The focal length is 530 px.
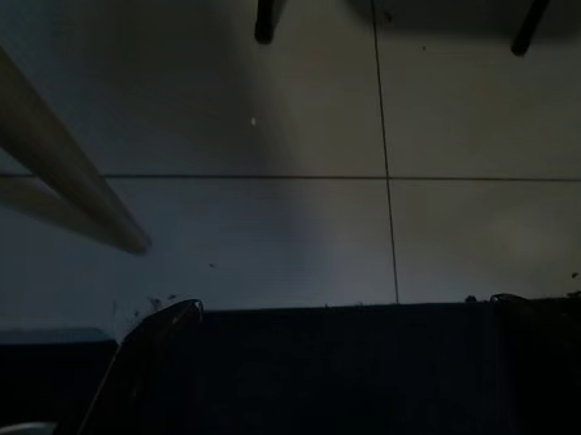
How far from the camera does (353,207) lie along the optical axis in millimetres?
750

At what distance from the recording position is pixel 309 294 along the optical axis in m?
0.707

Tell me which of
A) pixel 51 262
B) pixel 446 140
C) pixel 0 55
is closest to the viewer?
pixel 0 55

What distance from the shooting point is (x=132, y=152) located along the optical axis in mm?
703

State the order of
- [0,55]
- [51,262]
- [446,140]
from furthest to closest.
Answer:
[446,140] → [51,262] → [0,55]

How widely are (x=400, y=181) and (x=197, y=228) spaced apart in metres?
0.300

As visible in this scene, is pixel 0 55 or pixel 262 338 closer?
pixel 0 55

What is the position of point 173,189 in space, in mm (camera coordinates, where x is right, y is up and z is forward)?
(-155, 37, 703)

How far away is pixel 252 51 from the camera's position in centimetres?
77.2

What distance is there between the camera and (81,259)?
2.168ft

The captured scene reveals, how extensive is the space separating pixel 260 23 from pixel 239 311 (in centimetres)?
40.3

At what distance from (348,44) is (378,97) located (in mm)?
94

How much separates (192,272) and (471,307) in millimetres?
394

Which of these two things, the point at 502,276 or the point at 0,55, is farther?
the point at 502,276

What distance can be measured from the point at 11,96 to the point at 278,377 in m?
0.463

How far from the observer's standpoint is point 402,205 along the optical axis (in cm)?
76.7

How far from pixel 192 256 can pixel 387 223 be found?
0.276 meters

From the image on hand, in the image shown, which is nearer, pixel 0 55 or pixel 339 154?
pixel 0 55

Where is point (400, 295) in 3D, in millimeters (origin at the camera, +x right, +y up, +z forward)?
(153, -109, 733)

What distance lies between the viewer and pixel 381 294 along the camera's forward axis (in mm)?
727

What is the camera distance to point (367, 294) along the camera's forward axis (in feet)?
2.373

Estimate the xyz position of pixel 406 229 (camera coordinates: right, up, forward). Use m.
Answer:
(0.167, -0.018, 0.759)

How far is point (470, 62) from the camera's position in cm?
84.8
